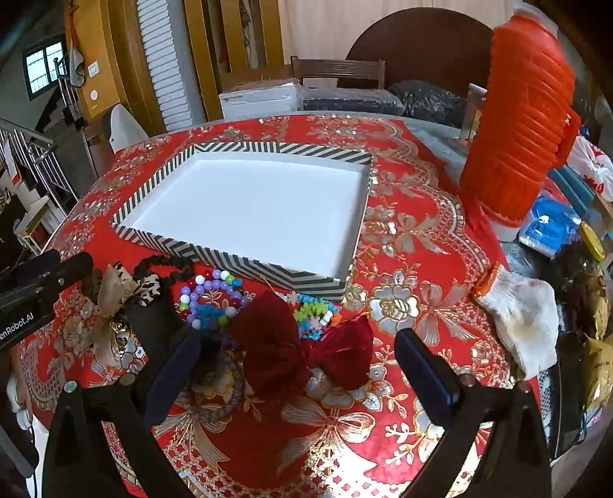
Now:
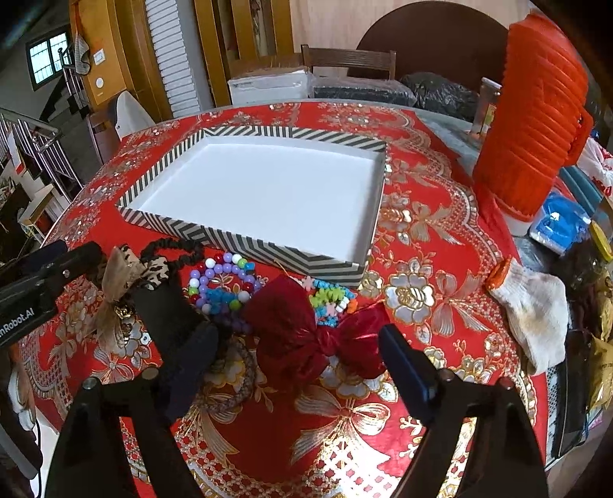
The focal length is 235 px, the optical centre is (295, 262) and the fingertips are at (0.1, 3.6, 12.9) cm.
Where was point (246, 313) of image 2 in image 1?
[233, 328]
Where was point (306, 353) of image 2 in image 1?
[290, 365]
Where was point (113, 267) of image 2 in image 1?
[107, 285]
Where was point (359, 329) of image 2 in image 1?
[342, 342]
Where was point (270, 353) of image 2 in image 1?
[256, 366]
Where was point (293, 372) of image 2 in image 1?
[279, 384]
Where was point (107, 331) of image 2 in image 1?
[103, 344]
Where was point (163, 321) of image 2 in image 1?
[156, 335]
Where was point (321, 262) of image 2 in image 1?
[304, 278]
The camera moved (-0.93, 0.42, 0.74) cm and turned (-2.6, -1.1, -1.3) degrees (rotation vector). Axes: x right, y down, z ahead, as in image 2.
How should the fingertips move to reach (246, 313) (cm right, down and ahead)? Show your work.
Match in image 1: (233, 328)
Lens distortion: small
Corrected for the turn = (233, 328) rotated by (2.6, 1.1, 1.3) degrees = (237, 315)
Parallax in x = 237 - 246 = -9 px, too small to triangulate
Depth ≈ 16.3 cm
Right of the camera ≈ -3.6 cm
Down from the camera ≈ 3.7 cm
Offset = (right, down, depth) - fingertips = (-3.6, 3.7, 16.3) - (0.1, 3.6, 12.9) = (-3.7, 0.1, 3.4) cm
If I closed now, would that point be between the fingertips? no
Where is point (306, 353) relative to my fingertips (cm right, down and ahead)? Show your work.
Match in image 1: (290, 365)
Lens distortion: too large to triangulate
Depth ≈ 14.4 cm
Right of the camera ≈ 0.7 cm
Down from the camera ≈ 5.9 cm
Offset = (right, down, depth) - fingertips = (0.7, 5.9, 14.4) - (0.1, 3.6, 12.9) = (0.6, 2.3, 1.5) cm
If I closed now, would that point be between the fingertips? no
